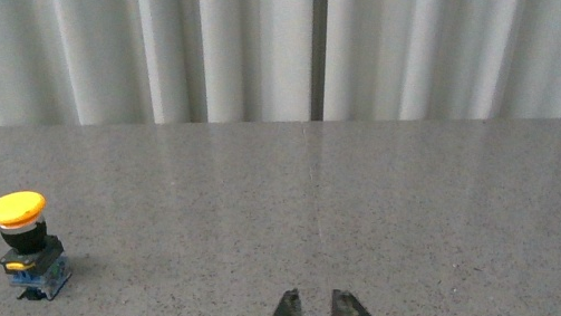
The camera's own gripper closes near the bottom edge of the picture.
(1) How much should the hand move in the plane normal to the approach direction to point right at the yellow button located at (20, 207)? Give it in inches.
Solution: 6.9 left; 3.3 down
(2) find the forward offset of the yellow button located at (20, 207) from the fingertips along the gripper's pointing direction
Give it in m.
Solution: 0.184
